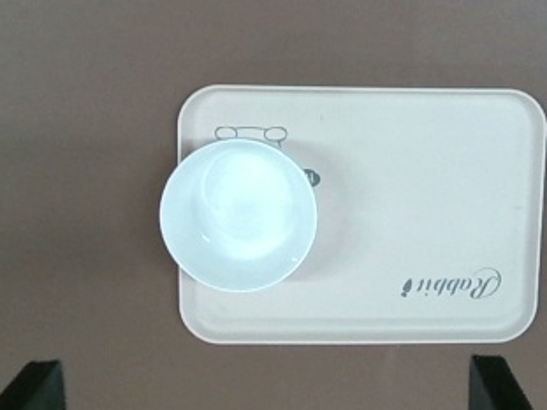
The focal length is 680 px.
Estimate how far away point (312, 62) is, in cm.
56.3
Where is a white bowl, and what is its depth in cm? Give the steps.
Pixel: (240, 201)
Endpoints: (160, 215), (315, 215)
Span in the image = 315 − 160 = 155 px
Physical span ≈ 11.8 cm
Distance from the camera = focal length × physical span ÷ span in the image = 680 × 11.8 ÷ 155 = 51.8 cm
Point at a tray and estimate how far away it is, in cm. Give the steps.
Pixel: (426, 175)
Endpoints: (362, 88), (362, 342)
Span in the image = 342 − 88 = 254 px
Physical span ≈ 21.9 cm
Distance from the camera = focal length × physical span ÷ span in the image = 680 × 21.9 ÷ 254 = 58.6 cm
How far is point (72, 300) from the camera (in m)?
0.577
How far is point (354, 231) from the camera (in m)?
0.579
